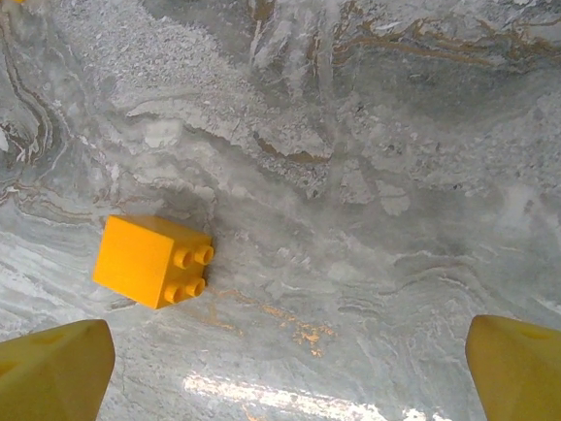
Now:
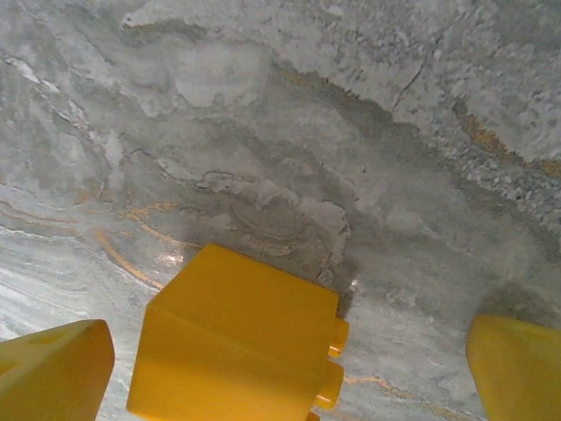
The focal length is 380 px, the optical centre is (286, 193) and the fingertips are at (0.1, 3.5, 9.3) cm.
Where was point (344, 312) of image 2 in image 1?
[215, 248]
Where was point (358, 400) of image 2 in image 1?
[226, 309]
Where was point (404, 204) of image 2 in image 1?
[238, 183]
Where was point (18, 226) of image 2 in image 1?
[63, 220]
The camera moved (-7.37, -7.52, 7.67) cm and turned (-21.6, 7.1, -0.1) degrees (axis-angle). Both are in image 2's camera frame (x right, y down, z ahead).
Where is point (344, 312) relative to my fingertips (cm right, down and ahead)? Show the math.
In image 1: (215, 248)
Lens distortion: small
With the camera's turn undone = (215, 248) rotated by (21.6, -7.1, 0.1) degrees = (163, 102)
Disparity in y = 102 - 312 = -210 px
Pixels from centre = 102 - 193 = -91 px
Depth = (focal length · move down - pixels from centre · move ahead) / disparity = (380 · (-7.52) - (-91) · 7.67) / (-210) = (-2857.6 - (-697.97)) / (-210) = -2159.63 / (-210) = 10.3 cm
Right of the camera = (x - centre x) · depth / focal length = (344 - 286) · 10.3 / 380 = 1.6 cm
Down from the camera = (y - centre y) · depth / focal length = (312 - 193) · 10.3 / 380 = 3.2 cm
From the fingertips = (right, down, depth) - fingertips = (1.6, 3.2, 10.3) - (0.1, 3.5, 9.3) = (1.5, -0.3, 1.0) cm
Is that point where the fingertips would close? maybe
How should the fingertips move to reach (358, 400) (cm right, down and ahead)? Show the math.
In image 1: (226, 309)
Lens distortion: small
With the camera's turn undone = (226, 309) rotated by (21.6, -7.1, 0.1) degrees = (179, 163)
Disparity in y = 163 - 400 = -237 px
Pixels from centre = 163 - 193 = -30 px
Depth = (focal length · move down - pixels from centre · move ahead) / disparity = (380 · (-7.52) - (-30) · 7.67) / (-237) = (-2857.6 - (-230.1)) / (-237) = -2627.5 / (-237) = 11.1 cm
Right of the camera = (x - centre x) · depth / focal length = (358 - 286) · 11.1 / 380 = 2.1 cm
Down from the camera = (y - centre y) · depth / focal length = (400 - 193) · 11.1 / 380 = 6.0 cm
From the fingertips = (right, down, depth) - fingertips = (2.1, 6.0, 11.1) - (0.1, 3.5, 9.3) = (2.0, 2.5, 1.8) cm
Is that point where the fingertips would close? no
